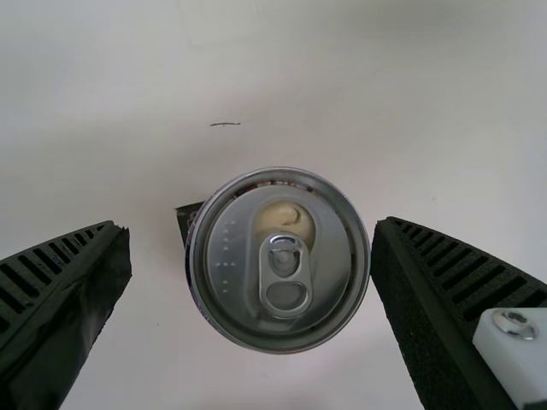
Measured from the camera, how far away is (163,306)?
0.754ft

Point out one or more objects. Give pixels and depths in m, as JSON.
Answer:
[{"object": "can", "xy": [279, 260], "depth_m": 0.101}]

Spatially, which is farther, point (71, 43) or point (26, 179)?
point (71, 43)

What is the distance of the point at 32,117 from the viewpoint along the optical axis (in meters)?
0.23

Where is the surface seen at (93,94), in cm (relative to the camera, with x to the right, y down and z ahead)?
(-13.3, -7.8, 24.4)

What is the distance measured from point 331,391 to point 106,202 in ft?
0.69

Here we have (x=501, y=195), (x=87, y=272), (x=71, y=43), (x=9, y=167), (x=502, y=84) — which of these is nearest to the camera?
(x=87, y=272)

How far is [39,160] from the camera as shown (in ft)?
0.75

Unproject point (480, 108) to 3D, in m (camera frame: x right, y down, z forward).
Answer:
(0.195, -0.085, 0.310)

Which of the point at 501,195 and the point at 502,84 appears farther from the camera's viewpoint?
the point at 502,84

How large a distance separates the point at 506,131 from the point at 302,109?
0.20 m

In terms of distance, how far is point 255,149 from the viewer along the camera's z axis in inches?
10.28

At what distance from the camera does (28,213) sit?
0.731 feet

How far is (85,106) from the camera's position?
0.792 feet

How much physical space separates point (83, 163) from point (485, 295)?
24.7cm

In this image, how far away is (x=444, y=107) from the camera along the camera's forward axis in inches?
11.91

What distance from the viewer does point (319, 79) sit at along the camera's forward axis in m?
0.28

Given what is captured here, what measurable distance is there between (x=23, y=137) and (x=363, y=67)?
0.890 feet
